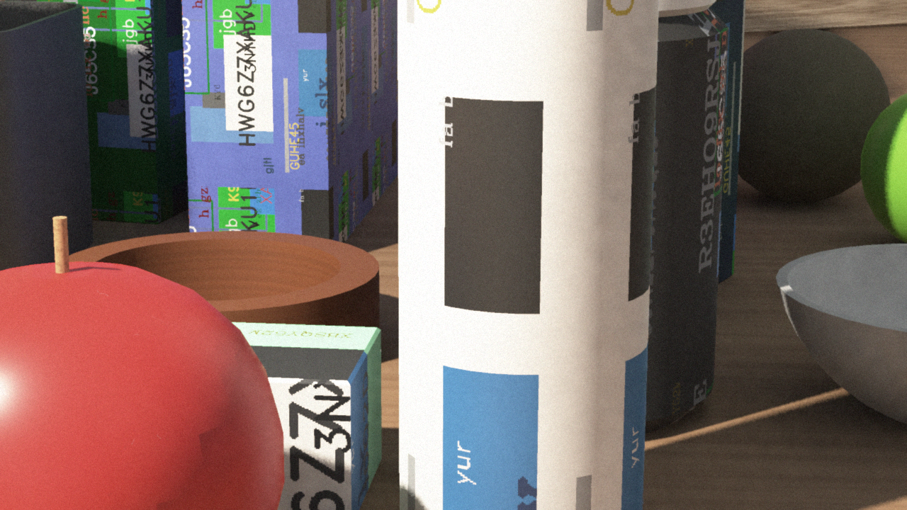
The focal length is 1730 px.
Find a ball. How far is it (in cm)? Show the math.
Position in the image: (806, 114)
Endpoints: (811, 201), (818, 30)
Apparent size = sqrt((818 - 811)^2 + (201 - 30)^2) = 171 px
Actual size ≈ 7.0 cm
Depth = focal length * actual size / apparent size = 1730 * 7.0 / 171 = 70.8 cm
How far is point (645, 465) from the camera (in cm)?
42.9
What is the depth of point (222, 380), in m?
0.308
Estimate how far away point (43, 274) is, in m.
0.316
